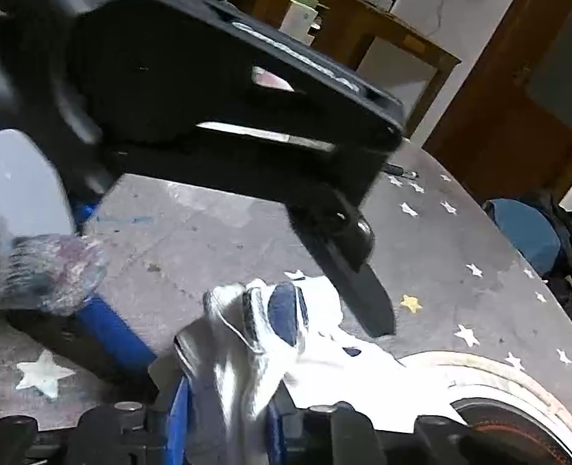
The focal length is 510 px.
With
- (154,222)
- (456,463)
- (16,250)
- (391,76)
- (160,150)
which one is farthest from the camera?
(391,76)

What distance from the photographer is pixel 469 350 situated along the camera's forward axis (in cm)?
38.5

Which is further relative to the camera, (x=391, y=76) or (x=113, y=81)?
(x=391, y=76)

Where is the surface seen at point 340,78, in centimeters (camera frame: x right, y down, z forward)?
(1.4, -3.7, 12.0)

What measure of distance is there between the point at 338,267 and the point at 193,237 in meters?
0.193

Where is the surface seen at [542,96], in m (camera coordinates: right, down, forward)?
(1.356, -0.717, 2.373)

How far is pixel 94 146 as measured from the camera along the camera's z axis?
0.424 ft

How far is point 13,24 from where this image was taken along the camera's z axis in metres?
0.113

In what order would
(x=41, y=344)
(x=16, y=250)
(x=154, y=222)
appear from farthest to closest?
(x=154, y=222)
(x=41, y=344)
(x=16, y=250)

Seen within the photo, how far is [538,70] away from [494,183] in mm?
681

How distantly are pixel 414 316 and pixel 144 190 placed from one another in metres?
0.221

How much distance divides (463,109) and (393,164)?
7.295ft

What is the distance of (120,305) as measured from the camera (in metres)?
0.247

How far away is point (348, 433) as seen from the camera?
0.085m

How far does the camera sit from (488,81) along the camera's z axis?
2534 millimetres

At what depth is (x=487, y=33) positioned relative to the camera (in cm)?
248.3

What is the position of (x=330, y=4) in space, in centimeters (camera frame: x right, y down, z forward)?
(24.7, -115.1, 241.1)

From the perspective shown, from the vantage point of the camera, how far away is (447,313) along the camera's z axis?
1.353ft

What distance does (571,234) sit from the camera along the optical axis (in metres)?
1.510

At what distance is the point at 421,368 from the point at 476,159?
2.543 m

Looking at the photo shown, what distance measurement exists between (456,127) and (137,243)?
2.680 m

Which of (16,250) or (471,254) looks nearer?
(16,250)

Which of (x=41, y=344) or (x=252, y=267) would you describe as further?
(x=252, y=267)
